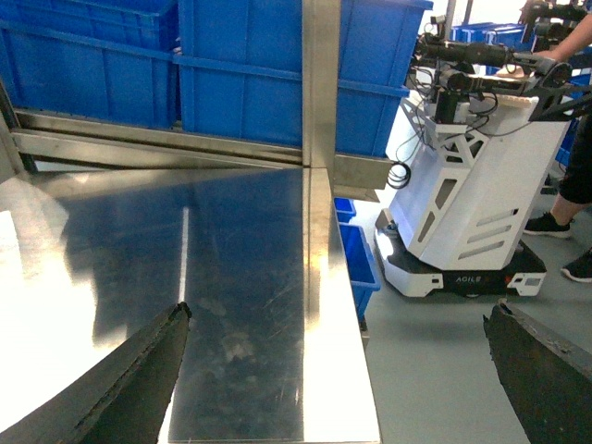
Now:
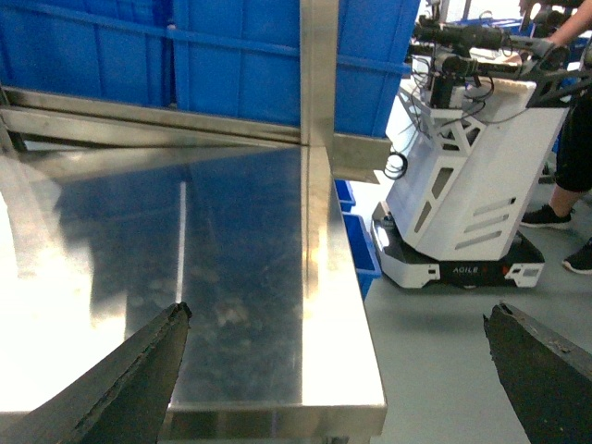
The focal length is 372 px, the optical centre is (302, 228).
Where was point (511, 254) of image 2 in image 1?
[514, 264]
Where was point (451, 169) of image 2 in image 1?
[455, 181]
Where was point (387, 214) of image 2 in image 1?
[390, 222]
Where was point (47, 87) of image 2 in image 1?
[57, 109]
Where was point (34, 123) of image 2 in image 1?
[44, 145]
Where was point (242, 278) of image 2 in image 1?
[247, 311]
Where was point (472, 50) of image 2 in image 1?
[476, 66]
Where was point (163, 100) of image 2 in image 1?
[168, 121]
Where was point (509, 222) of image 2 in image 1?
[511, 232]
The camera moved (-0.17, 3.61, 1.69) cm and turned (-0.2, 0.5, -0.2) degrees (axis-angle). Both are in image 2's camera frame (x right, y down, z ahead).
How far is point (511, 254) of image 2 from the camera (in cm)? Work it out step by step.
Same point in image 1: (514, 264)
Lens distortion: small
Without the rotation = (514, 264) rotated by (0.2, -0.5, 0.2) degrees = (510, 263)
Disparity in y = 263 - 254 = 9 px, too small to triangulate
Estimated depth ≈ 152.3 cm
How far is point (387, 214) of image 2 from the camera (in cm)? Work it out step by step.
Same point in image 1: (390, 222)
Lens distortion: small
Without the rotation = (390, 222) rotated by (0.2, -0.5, 0.2) degrees = (387, 221)
Disparity in y = 221 - 214 = 7 px, too small to triangulate
Estimated depth ≈ 175.9 cm
